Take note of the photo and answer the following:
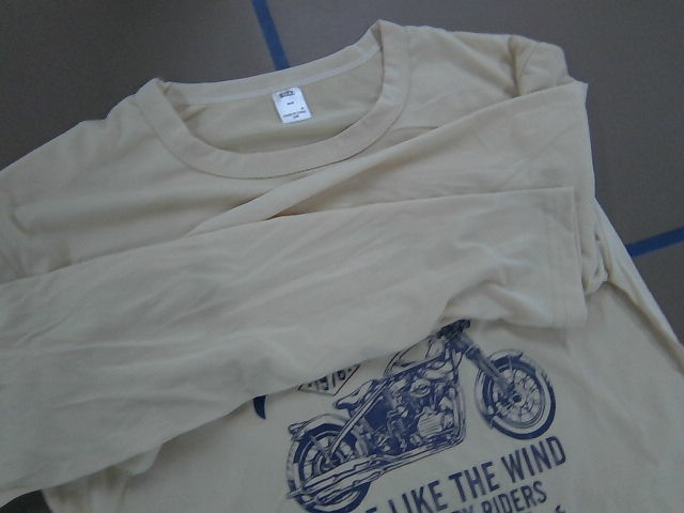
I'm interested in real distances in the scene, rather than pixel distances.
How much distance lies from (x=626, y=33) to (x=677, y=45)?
4.3cm

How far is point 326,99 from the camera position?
1.137 feet

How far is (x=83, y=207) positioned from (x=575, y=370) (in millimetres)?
328

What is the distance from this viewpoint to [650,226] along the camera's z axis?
1.162ft

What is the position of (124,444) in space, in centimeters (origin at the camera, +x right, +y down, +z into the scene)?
(-12.3, 10.4, 28.1)

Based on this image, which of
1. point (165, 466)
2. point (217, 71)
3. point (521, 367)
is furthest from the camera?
point (217, 71)

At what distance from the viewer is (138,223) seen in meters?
0.310

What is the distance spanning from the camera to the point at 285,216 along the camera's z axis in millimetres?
323

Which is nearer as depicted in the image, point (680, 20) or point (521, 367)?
point (521, 367)

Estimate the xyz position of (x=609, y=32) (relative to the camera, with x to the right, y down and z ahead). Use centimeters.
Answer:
(21.0, -17.9, 38.9)

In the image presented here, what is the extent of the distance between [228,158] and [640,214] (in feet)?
0.959

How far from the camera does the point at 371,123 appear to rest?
0.346 meters

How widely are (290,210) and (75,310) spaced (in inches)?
5.59

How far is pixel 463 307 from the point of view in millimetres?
315

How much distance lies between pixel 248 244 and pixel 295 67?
0.434ft

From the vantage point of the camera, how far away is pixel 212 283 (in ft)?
1.008

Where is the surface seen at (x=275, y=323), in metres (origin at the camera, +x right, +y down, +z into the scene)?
(-0.041, 0.039, 0.306)

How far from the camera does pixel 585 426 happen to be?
31.3 centimetres

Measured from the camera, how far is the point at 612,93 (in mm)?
377

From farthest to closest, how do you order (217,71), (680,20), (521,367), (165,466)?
(680,20), (217,71), (521,367), (165,466)

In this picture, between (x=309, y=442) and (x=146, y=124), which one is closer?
(x=309, y=442)

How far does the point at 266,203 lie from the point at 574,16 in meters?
0.286
